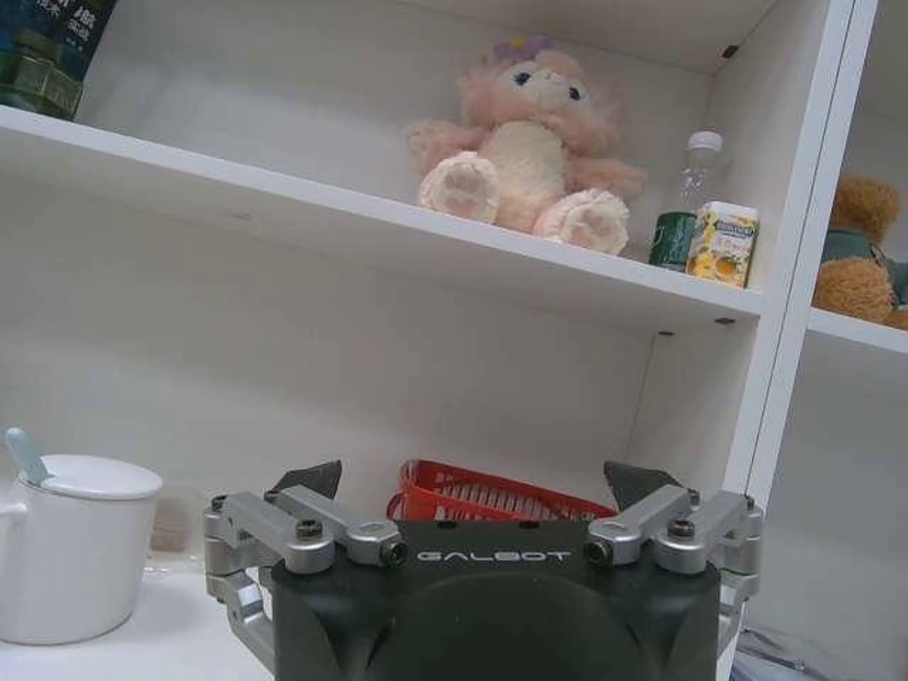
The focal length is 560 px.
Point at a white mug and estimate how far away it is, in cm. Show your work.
Pixel: (64, 548)
Opposite edges: (80, 457), (80, 639)
Size in pixels = 639 - 457 = 182 px
Actual size ≈ 11.6 cm
Distance from the camera = focal length · actual size / size in pixels = 560 · 11.6 / 182 = 35.7 cm
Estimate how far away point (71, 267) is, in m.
0.691
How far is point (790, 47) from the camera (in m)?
0.509
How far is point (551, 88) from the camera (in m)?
0.567
